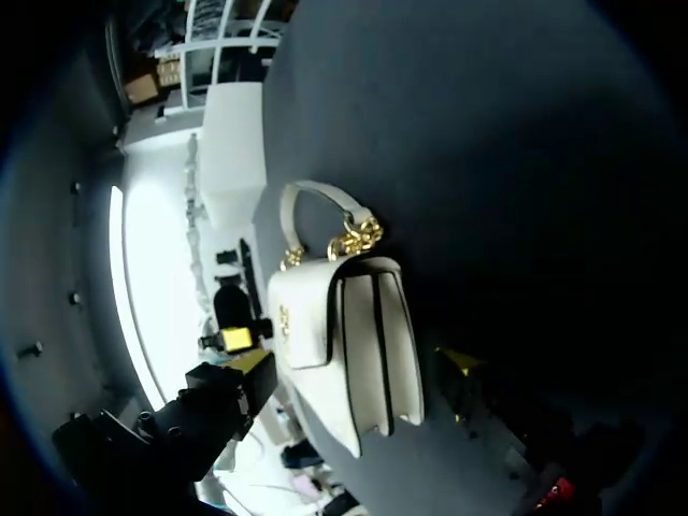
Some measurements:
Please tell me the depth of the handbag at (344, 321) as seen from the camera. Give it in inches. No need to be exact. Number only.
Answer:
4
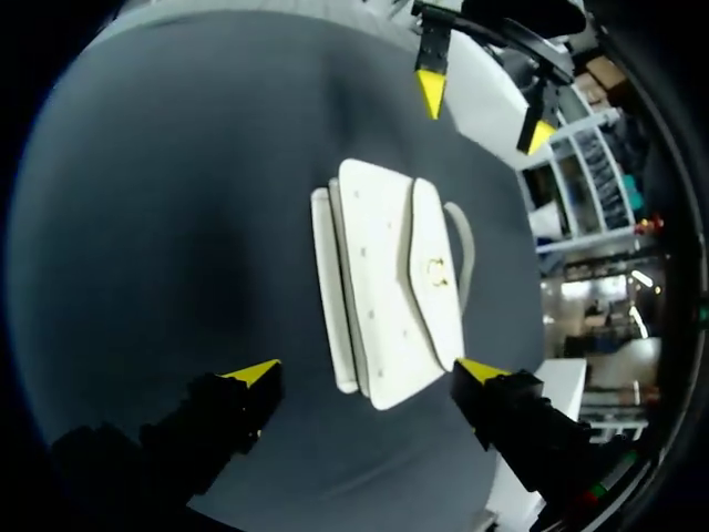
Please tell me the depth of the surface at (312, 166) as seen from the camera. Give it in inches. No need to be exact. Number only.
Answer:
9
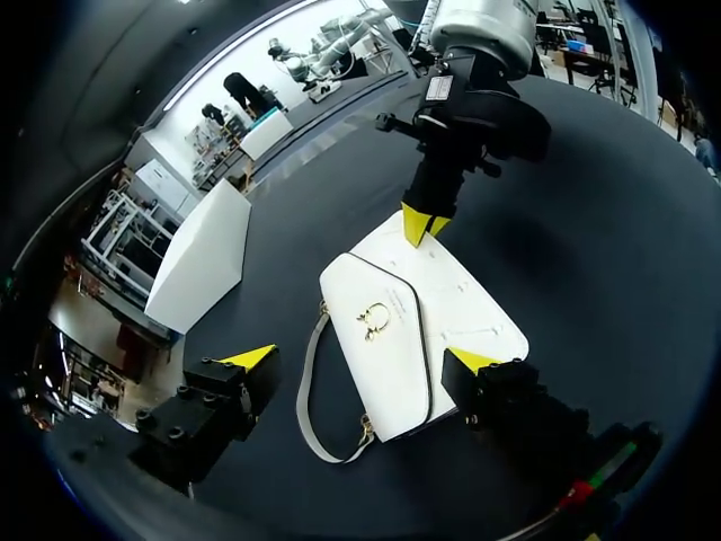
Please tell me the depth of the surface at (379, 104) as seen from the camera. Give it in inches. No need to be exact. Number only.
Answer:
29
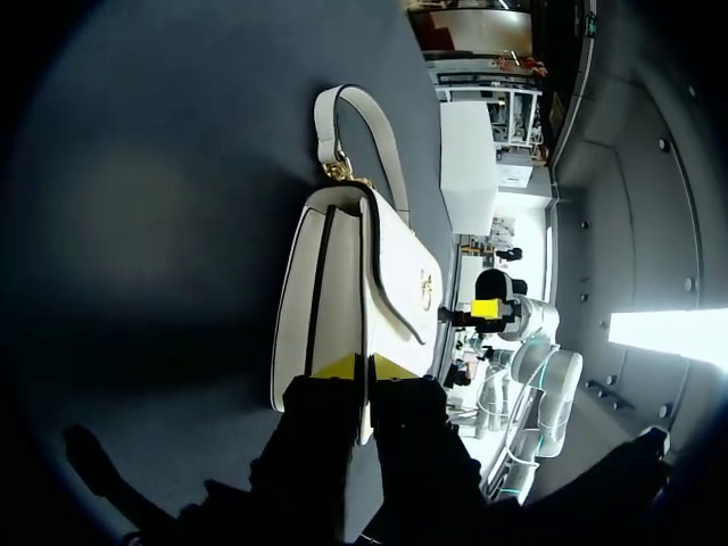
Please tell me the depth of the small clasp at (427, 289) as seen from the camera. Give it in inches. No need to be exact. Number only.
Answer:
7
